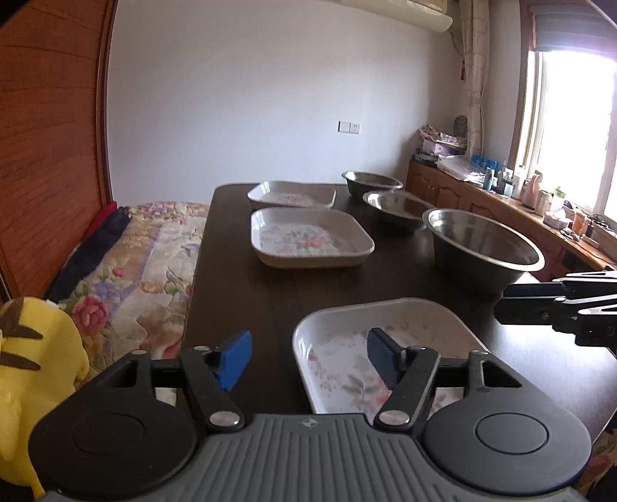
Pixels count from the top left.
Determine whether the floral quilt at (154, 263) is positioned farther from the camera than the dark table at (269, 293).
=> yep
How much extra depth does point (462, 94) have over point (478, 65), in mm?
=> 411 mm
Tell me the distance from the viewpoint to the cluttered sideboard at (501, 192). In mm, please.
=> 1418 mm
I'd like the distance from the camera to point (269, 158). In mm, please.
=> 1872 mm
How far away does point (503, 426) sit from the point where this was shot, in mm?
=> 48 mm
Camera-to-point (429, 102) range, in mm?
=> 1845 mm
